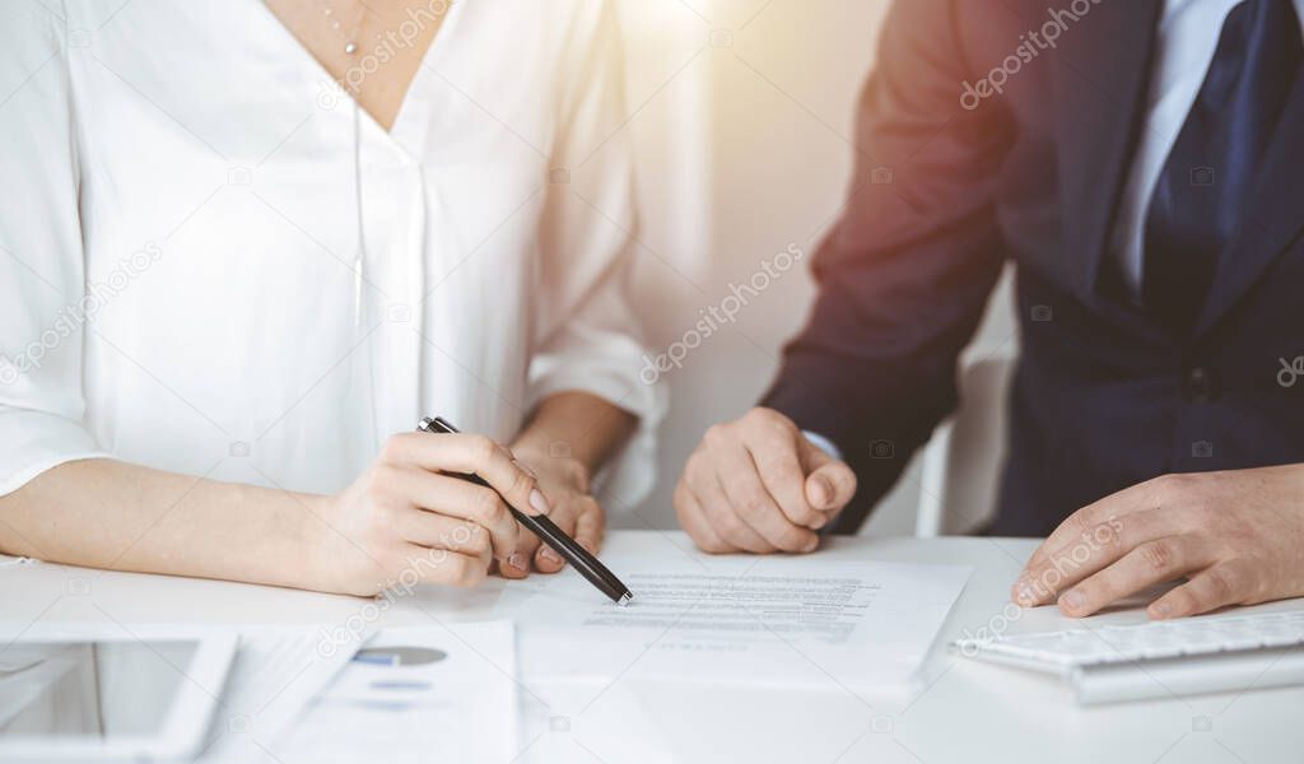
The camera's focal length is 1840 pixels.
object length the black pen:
13 centimetres
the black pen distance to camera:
90 centimetres
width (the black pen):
1 centimetre
